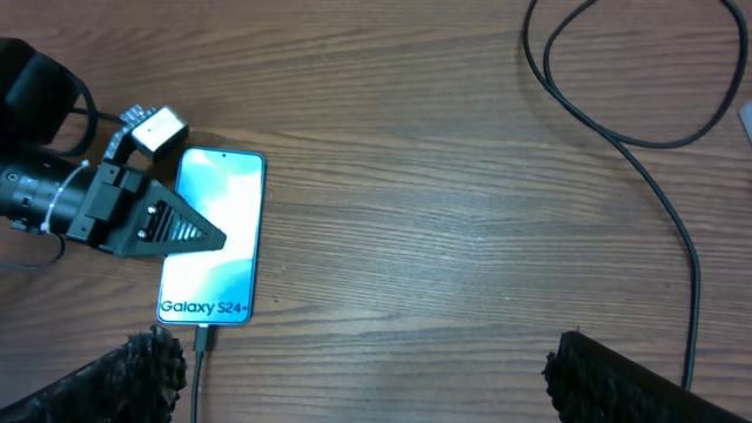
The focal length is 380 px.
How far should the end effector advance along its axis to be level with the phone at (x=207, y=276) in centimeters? Around 20.7 cm forward.
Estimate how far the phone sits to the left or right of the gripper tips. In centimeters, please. 14.7 cm to the left.
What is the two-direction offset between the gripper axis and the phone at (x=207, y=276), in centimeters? It's 14.7 cm to the left and 12.1 cm down in the gripper's frame.
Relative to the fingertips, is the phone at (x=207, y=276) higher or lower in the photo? In the photo, the phone at (x=207, y=276) appears higher than the fingertips.
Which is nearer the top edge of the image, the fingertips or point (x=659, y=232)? Point (x=659, y=232) is nearer the top of the image than the fingertips.
